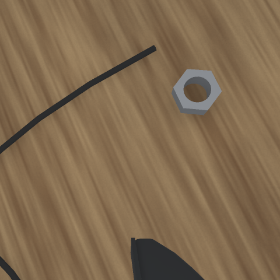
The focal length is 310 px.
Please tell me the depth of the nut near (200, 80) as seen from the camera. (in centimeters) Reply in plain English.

That's 15.6 cm.

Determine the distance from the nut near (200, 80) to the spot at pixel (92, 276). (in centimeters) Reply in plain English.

Straight line: 10.8 cm.

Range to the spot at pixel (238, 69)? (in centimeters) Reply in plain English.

The camera is 16.3 cm from the spot at pixel (238, 69).

